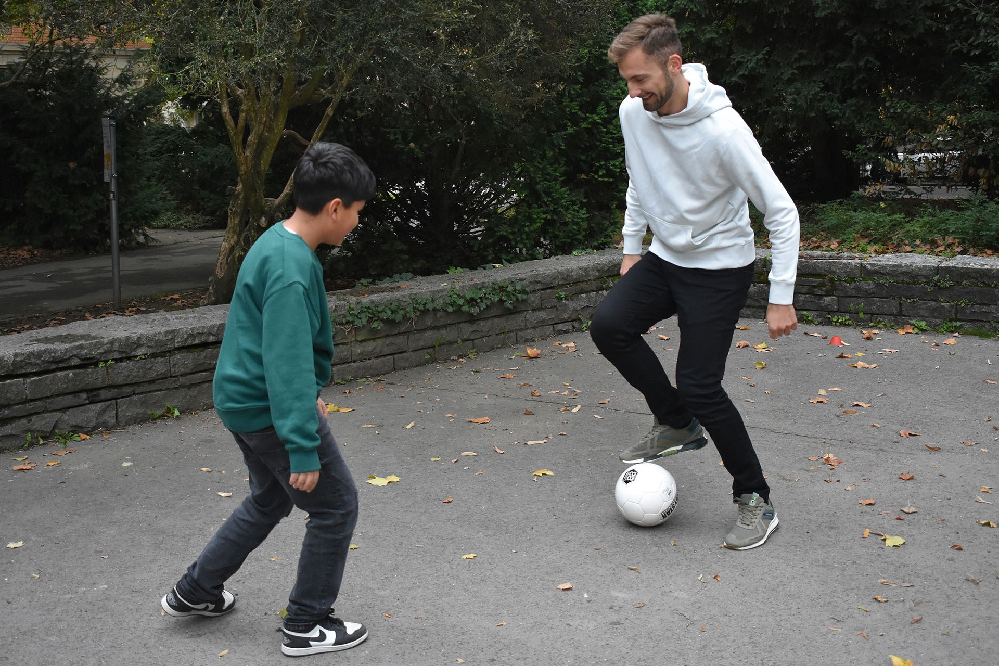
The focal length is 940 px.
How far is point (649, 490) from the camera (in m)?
4.113
